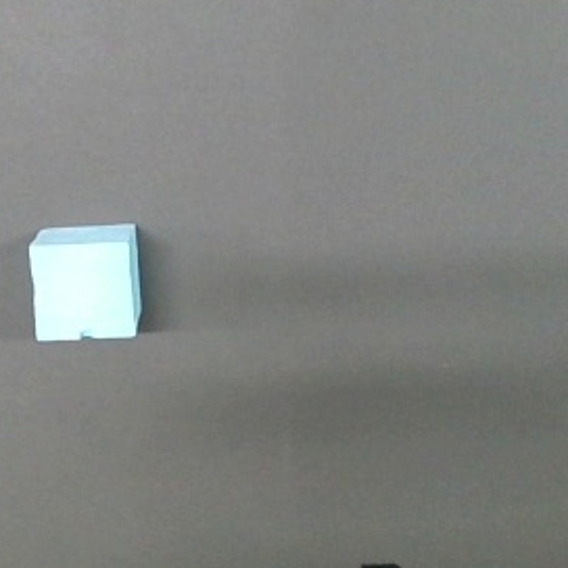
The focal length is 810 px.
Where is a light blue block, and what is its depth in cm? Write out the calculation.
Position in the image: (84, 268)
Opposite edges: (33, 286), (138, 280)
Apparent size = √((138 − 33)² + (286 − 280)²) = 105 px
Physical size ≈ 6.1 cm
Distance = focal length × physical size / apparent size = 810 × 6.1 / 105 = 47.1 cm
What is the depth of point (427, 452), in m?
0.58
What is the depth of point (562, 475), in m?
0.58
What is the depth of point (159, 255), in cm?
54.0
